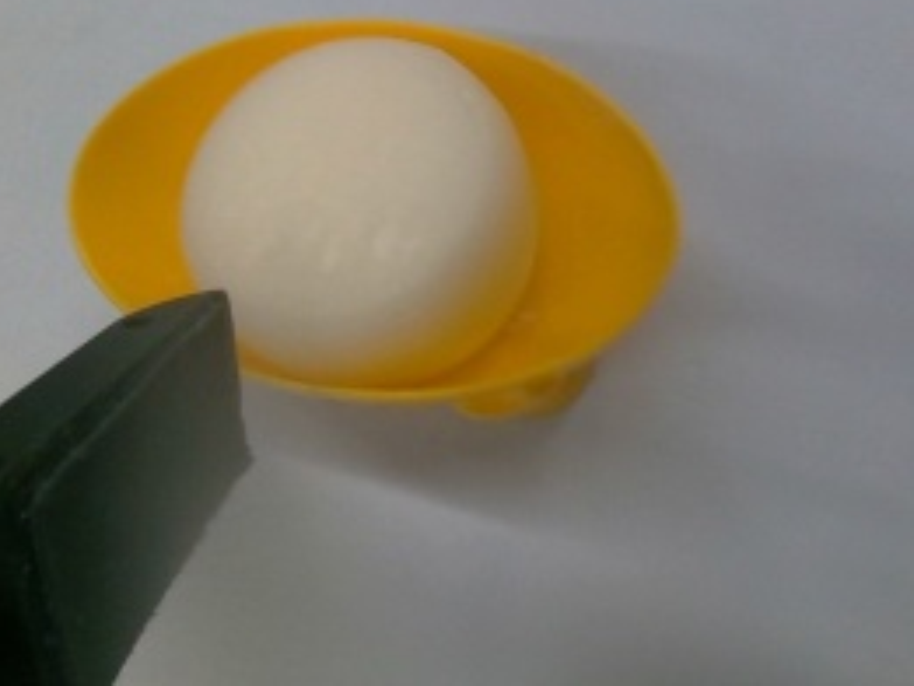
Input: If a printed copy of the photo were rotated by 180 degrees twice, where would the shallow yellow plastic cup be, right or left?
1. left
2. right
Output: 2. right
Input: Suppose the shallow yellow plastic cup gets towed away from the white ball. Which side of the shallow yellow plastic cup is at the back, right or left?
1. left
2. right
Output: 1. left
